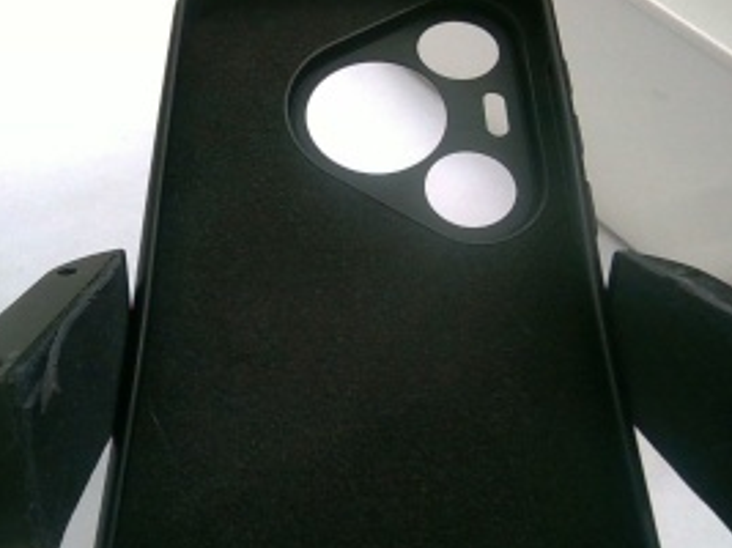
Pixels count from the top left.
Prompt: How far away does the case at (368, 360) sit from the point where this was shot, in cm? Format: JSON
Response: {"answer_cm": 8.8}

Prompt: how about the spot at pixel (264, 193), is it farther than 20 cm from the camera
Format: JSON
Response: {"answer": false}

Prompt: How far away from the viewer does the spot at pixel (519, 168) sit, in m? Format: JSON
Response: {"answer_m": 0.107}

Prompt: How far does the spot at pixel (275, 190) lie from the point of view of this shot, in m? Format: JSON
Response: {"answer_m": 0.099}

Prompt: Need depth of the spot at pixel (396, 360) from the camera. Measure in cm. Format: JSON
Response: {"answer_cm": 8.8}

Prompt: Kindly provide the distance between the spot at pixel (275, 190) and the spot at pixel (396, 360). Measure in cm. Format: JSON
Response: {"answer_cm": 3.5}

